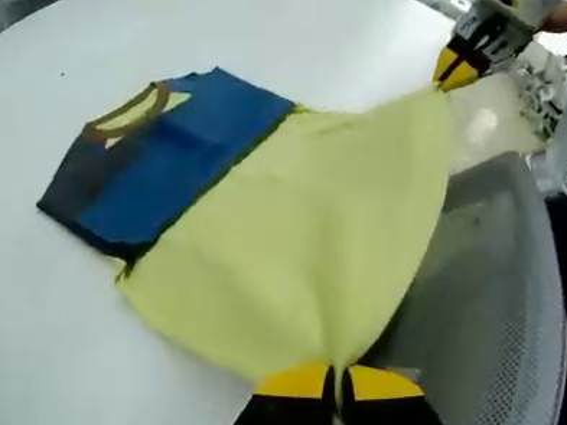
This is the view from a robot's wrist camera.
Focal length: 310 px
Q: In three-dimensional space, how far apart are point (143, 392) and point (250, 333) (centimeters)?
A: 10.9 cm
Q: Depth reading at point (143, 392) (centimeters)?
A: 20.2 cm
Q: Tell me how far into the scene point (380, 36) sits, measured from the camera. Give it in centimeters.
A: 74.9 cm
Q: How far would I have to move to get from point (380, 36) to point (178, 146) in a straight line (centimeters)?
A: 70.7 cm
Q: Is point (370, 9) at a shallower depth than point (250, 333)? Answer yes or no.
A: No
